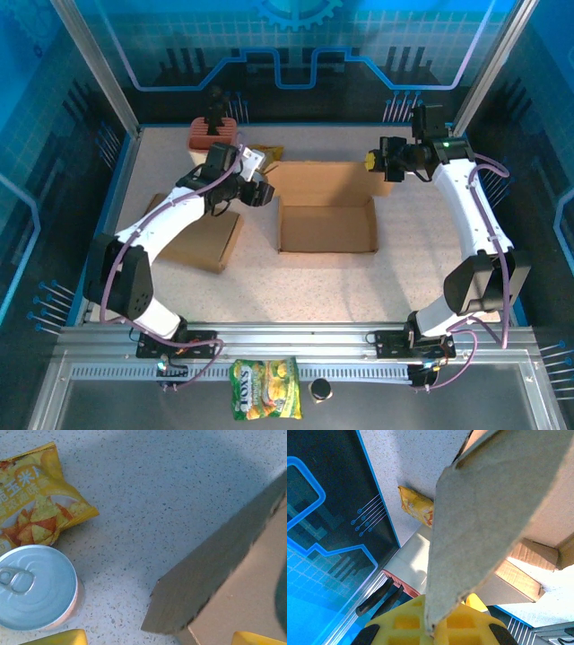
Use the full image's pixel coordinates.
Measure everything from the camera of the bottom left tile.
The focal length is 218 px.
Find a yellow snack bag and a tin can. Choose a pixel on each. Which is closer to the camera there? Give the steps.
Yellow snack bag: at (28, 502), depth ≈ 23.7 cm
Tin can: at (30, 587), depth ≈ 18.3 cm
Comparison: 18.3 < 23.7
Closer: tin can
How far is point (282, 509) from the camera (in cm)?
32.6
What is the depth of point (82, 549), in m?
0.26
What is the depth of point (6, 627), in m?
0.17
